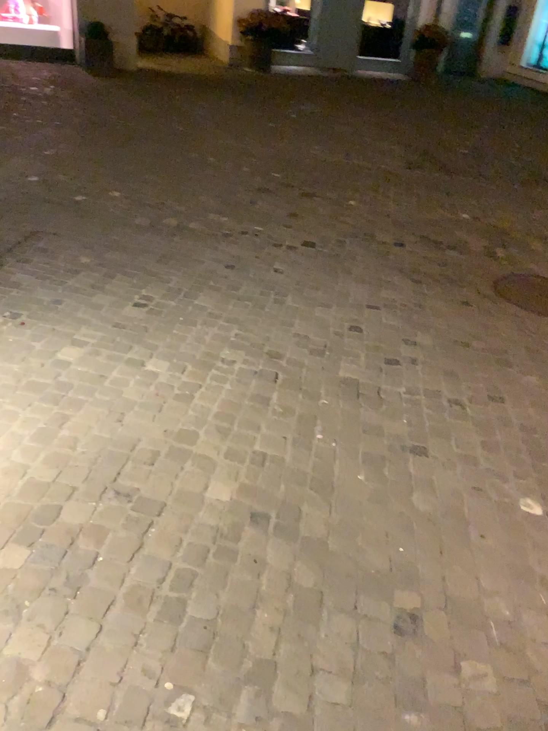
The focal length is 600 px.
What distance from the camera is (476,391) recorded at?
2.98 meters

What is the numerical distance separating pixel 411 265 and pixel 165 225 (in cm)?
184

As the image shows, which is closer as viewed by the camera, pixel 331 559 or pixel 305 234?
pixel 331 559

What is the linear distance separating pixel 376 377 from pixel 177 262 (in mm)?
1676

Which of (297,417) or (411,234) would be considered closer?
(297,417)

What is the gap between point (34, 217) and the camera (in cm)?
432

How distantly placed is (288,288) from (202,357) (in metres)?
1.05

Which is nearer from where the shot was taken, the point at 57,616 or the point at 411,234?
the point at 57,616

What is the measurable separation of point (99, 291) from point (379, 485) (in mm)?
2046

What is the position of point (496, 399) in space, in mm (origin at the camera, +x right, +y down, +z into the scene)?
(1094, 206, 2947)

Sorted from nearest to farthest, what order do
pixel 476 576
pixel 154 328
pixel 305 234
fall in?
pixel 476 576, pixel 154 328, pixel 305 234

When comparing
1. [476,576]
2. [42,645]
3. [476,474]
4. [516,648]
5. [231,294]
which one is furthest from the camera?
[231,294]

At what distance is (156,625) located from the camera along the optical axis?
166 cm

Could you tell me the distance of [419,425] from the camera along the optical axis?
2.67 meters

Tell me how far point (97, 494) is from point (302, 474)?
75 centimetres

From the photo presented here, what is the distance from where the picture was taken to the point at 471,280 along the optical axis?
4.34 metres

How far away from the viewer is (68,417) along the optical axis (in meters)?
2.44

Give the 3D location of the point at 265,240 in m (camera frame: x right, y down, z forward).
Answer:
(-0.06, -0.87, 4.45)

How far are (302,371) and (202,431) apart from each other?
71 cm

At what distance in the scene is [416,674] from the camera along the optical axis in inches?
63.7

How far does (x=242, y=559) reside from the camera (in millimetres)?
1896

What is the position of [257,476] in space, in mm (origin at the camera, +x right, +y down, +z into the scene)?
(-60, 444, 2244)

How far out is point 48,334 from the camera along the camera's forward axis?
303 centimetres
